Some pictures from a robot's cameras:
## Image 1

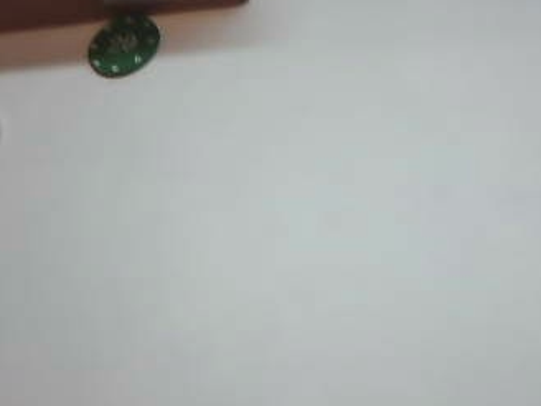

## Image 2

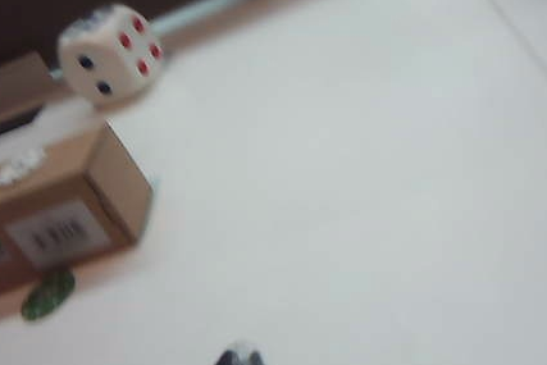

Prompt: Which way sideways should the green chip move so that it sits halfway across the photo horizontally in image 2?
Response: Right.

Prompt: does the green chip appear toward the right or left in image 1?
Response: Left.

